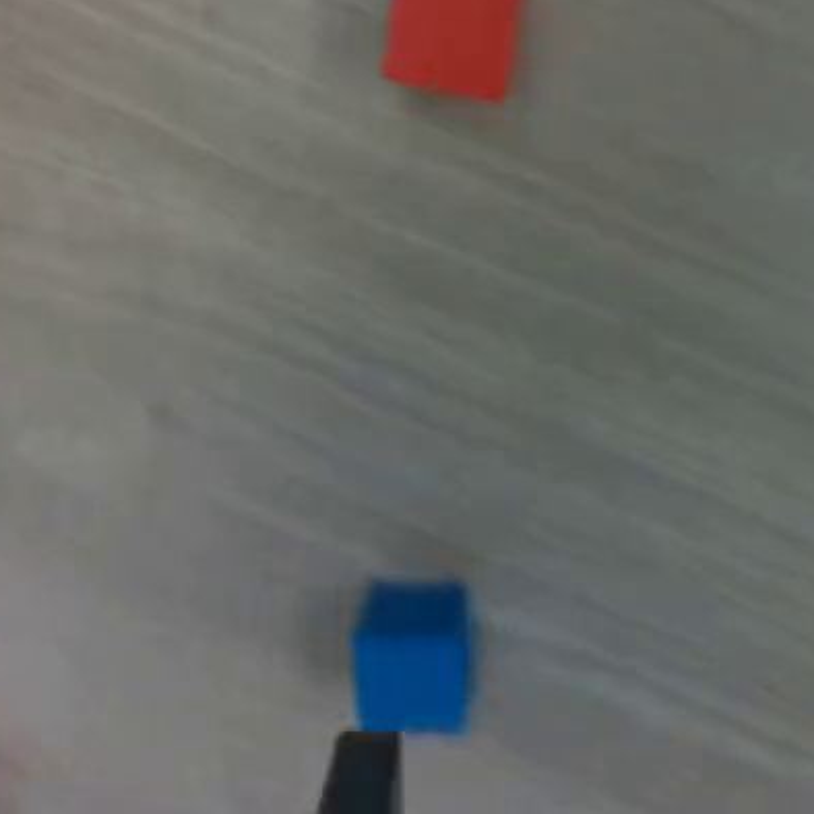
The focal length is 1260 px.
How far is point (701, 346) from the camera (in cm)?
30.0
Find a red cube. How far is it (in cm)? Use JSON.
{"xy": [455, 13], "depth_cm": 25.7}
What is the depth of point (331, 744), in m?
0.334
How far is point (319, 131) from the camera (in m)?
0.291
